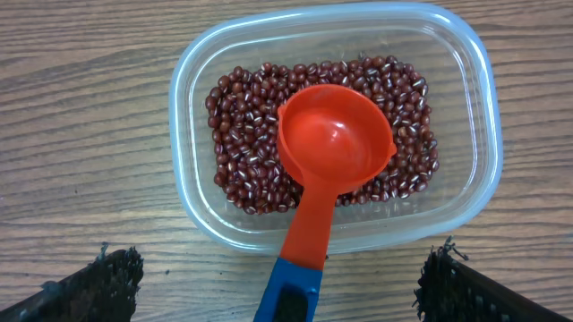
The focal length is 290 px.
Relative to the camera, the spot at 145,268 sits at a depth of 20.7 centimeters.
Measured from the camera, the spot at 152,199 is 21.0 centimeters away.
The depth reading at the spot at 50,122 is 21.1 centimeters.
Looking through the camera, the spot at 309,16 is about 14.1 centimeters away.
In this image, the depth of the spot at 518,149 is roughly 21.5 centimeters.
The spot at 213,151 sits 17.2 centimeters from the camera.
